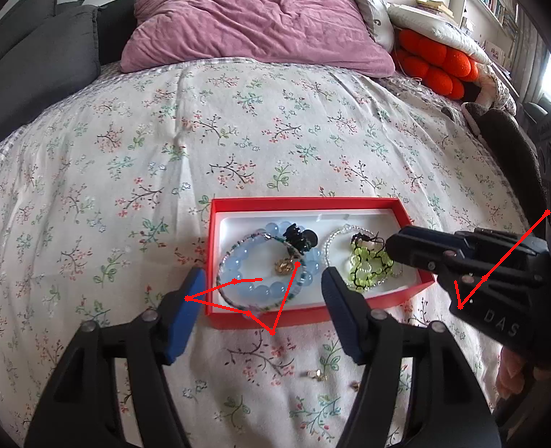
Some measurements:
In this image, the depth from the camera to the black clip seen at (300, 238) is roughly 0.16 meters.
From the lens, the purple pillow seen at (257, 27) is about 0.40 meters away.
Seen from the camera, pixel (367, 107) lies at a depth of 0.36 meters.
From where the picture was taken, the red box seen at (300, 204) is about 0.18 meters away.
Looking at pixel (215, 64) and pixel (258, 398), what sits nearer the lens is pixel (258, 398).
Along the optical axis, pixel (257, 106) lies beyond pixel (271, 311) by 0.18 meters.
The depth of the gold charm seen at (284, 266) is 0.16 meters.
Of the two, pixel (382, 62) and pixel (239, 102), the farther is pixel (382, 62).
